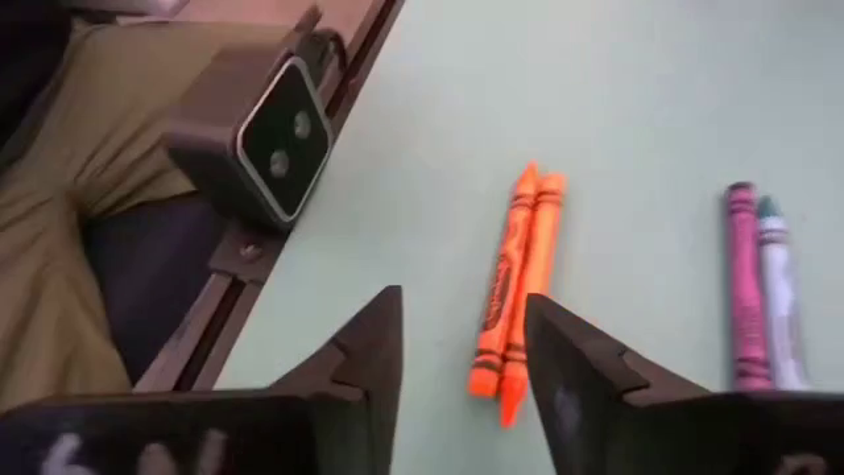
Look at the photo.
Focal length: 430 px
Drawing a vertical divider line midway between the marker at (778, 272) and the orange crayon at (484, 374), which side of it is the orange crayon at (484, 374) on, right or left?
left
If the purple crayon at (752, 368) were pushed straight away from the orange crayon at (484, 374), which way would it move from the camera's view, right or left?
right
